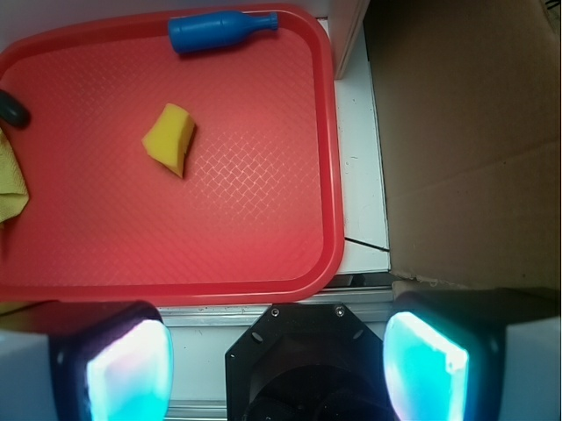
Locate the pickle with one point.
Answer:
(13,109)

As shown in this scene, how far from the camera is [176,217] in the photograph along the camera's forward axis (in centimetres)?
29.5

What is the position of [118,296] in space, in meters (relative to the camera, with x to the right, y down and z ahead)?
(-0.148, 0.081, 0.281)

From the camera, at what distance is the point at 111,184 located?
29.7cm

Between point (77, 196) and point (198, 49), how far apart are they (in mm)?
202

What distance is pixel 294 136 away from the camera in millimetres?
303

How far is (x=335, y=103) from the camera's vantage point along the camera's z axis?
0.307 metres

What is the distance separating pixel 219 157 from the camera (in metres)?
0.301

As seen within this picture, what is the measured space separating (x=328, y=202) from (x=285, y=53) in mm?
170

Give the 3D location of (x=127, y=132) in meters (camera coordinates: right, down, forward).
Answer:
(-0.148, -0.088, 0.303)

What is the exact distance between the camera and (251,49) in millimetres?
310

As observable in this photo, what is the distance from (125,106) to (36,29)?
0.153 m

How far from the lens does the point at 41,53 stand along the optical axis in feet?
1.020

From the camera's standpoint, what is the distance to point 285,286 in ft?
0.945

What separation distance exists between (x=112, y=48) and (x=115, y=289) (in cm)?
26.6
